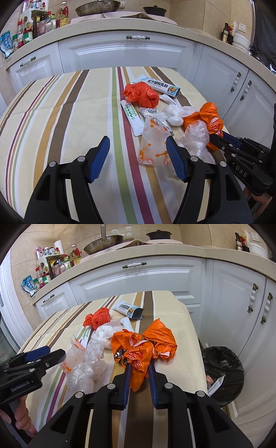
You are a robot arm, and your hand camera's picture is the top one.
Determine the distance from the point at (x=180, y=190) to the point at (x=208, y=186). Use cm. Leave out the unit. 4.9
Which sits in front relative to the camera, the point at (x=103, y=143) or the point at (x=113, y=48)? point at (x=103, y=143)
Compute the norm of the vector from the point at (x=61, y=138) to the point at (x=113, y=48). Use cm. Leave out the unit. 45.3
